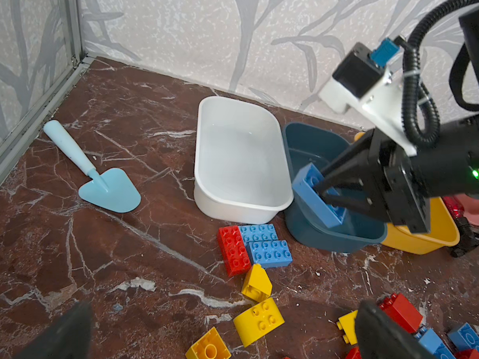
(1) Shifting the light-blue toy trowel near [111, 191] which way, left or right in the camera view, would widen the horizontal gap between it and the yellow brick near [209, 353]?
Solution: left
(2) A robot computes the horizontal offset from the light-blue toy trowel near [111, 191] to the yellow sloped lego near [256, 289] in image pixels, with x increasing rightward. Is that offset negative or positive?
Solution: positive
